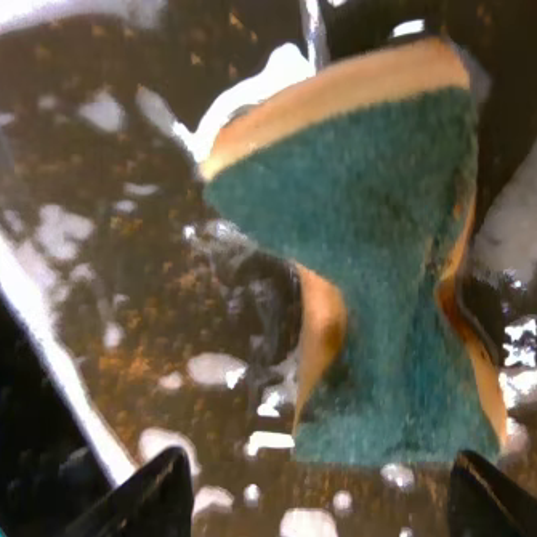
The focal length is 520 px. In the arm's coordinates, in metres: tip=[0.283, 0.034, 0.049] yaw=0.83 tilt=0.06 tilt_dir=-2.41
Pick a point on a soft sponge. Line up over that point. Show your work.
Soft sponge: at (371, 273)
Going straight down, the gripper lands at: (325, 384)
Error right in the image ≈ 0.009 m
Error up in the image ≈ 0.030 m
Image right, in the arm's axes = (cos(yaw), sin(yaw)) = (cos(0.83), sin(0.83)) = (0.675, 0.738)
Image up, in the arm's axes = (-sin(yaw), cos(yaw)) = (-0.738, 0.675)
Move = error right × image right + error up × image up = 0.009 × (0.675, 0.738) + 0.030 × (-0.738, 0.675) = (-0.016, 0.027) m
New position = tip + move = (0.283, 0.034) + (-0.016, 0.027) = (0.267, 0.061) m
Distance to move = √((-0.016)² + 0.027²) = 0.031 m
Lined up before moving (within 0.02 m)? 0.031 ≥ 0.02, so no
